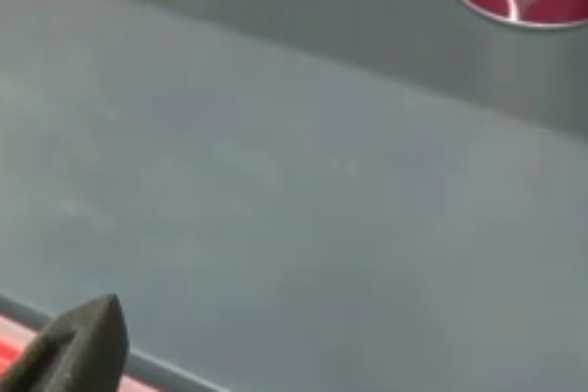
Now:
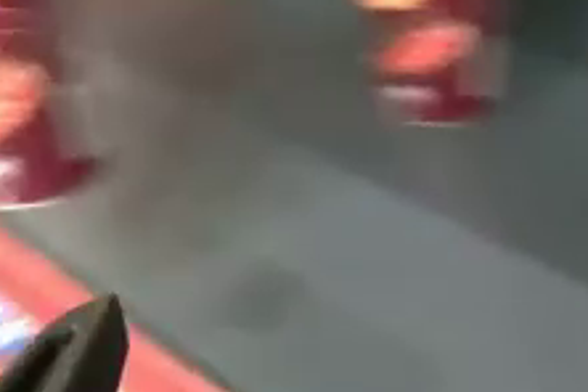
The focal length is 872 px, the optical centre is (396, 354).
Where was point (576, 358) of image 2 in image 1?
out of view
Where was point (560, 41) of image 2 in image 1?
out of view
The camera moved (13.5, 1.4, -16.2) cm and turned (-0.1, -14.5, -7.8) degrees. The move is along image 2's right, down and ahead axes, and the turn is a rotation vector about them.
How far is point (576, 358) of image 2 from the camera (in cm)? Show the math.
In image 1: out of view, so can't triangulate
Estimated depth ~ 37.8 cm
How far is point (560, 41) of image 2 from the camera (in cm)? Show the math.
In image 1: out of view, so can't triangulate
Estimated depth ~ 50.3 cm
